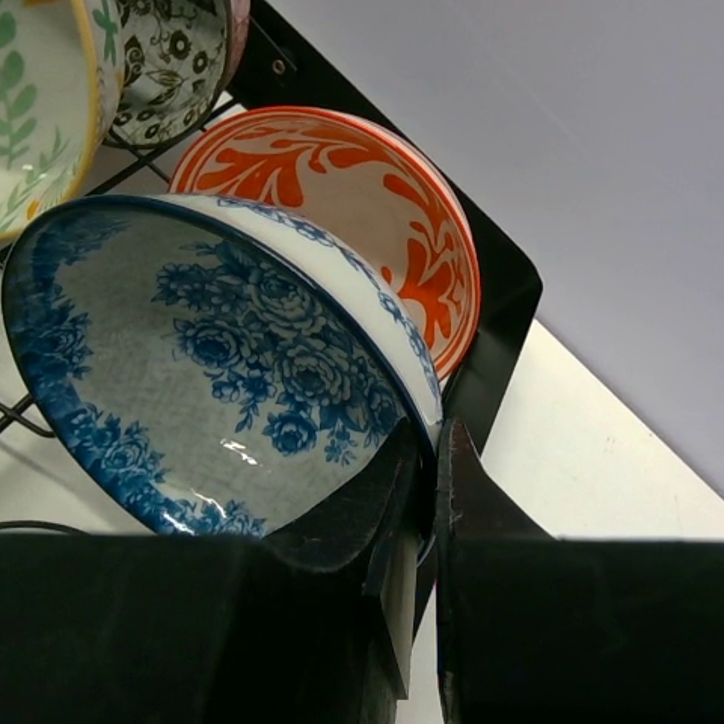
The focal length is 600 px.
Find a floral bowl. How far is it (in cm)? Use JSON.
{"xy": [353, 196], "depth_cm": 23.2}
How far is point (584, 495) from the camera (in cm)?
34.7
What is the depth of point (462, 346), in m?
0.212
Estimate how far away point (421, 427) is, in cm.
12.8
